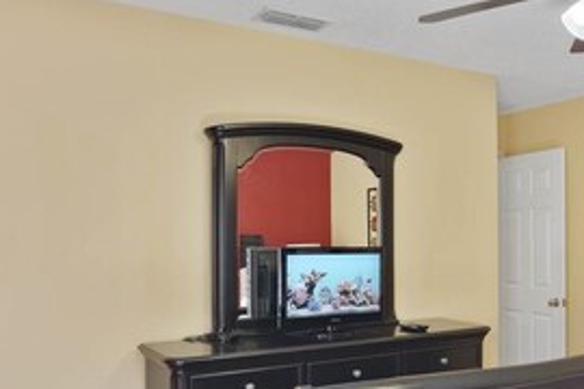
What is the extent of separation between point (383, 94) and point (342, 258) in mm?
1022

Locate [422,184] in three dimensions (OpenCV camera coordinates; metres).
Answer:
(0.81, -0.06, 4.07)

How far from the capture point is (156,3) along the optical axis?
3260 mm

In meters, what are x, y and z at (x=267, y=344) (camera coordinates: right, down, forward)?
(-0.10, 0.69, 3.12)

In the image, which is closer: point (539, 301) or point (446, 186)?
point (446, 186)

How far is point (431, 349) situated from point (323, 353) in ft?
2.12

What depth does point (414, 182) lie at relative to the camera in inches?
159

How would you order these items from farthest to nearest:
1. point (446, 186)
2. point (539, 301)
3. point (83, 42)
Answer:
1. point (539, 301)
2. point (446, 186)
3. point (83, 42)

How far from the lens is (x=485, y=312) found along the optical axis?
13.8 ft

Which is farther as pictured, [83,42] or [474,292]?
[474,292]

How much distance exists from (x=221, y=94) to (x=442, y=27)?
117cm

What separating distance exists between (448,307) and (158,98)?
2096 millimetres

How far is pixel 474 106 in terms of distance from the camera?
4.29m

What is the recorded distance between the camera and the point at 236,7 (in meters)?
3.26

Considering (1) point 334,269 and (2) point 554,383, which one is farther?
(1) point 334,269

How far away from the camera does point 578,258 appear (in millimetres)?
4736

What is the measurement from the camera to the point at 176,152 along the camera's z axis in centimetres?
336

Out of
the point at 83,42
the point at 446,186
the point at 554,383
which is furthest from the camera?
the point at 446,186

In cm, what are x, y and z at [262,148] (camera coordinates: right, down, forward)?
(-13, -23, 348)

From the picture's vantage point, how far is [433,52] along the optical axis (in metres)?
3.90

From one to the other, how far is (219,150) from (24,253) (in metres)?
0.96

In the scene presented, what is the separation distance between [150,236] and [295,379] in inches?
37.4

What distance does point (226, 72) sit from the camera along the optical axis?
3.51m
